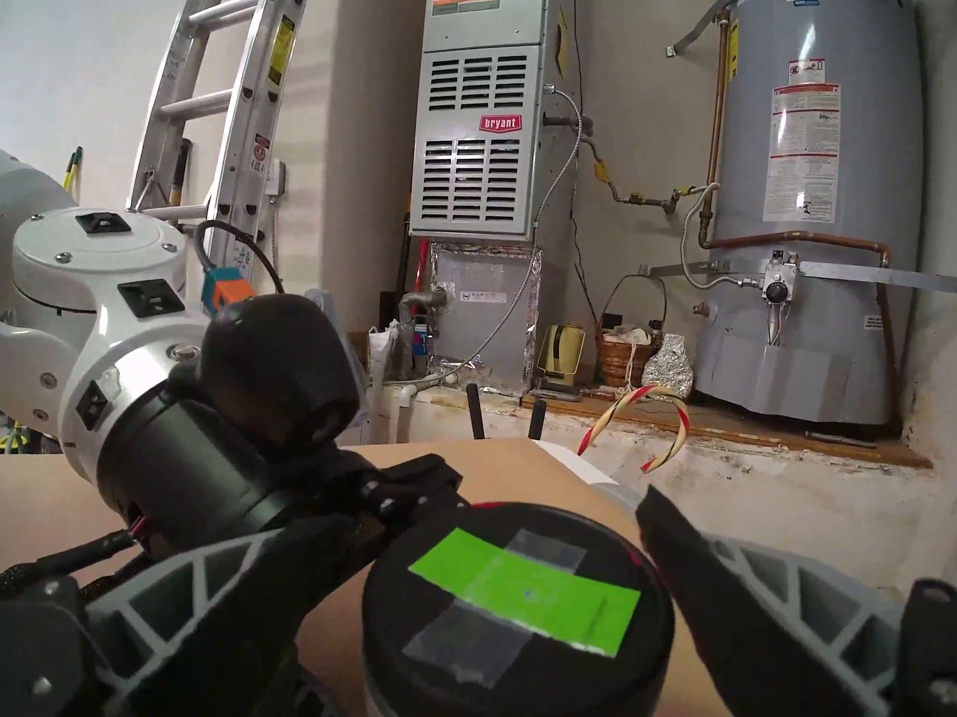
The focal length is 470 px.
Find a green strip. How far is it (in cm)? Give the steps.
Position in the image: (584, 613)
Endpoints: (424, 555), (627, 626)
Size in pixels = sqrt((627 - 424)^2 + (626 - 555)^2) = 215 px
Real size: about 4.8 cm
Depth = focal length * real size / size in pixels = 470 * 4.8 / 215 = 10.5 cm
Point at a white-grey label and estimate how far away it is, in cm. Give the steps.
Position in the image: (464, 295)
Endpoints: (459, 295), (506, 298)
Size in pixels = sqrt((506 - 459)^2 + (298 - 295)^2) = 47 px
Real size: about 15.5 cm
Depth = focal length * real size / size in pixels = 470 * 15.5 / 47 = 155.0 cm
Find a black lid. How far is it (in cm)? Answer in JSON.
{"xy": [562, 706], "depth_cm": 7.6}
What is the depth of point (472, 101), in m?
1.205
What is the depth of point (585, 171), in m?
1.765
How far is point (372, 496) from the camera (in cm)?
15.4
